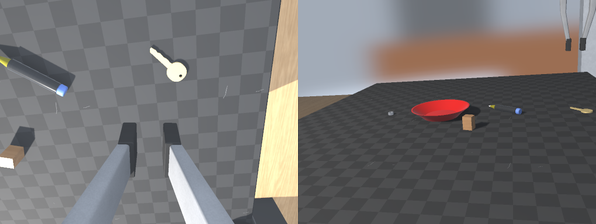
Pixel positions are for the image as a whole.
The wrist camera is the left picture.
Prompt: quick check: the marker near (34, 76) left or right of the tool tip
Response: Left.

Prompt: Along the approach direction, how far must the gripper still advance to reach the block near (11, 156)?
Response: 12.3 cm.

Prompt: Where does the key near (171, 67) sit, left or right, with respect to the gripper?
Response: Right.

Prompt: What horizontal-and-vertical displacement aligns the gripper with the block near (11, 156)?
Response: Left by 19.8 cm and down by 10.8 cm.

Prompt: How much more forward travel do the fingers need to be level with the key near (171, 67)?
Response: 13.4 cm.

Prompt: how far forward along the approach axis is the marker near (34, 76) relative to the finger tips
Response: 12.8 cm.

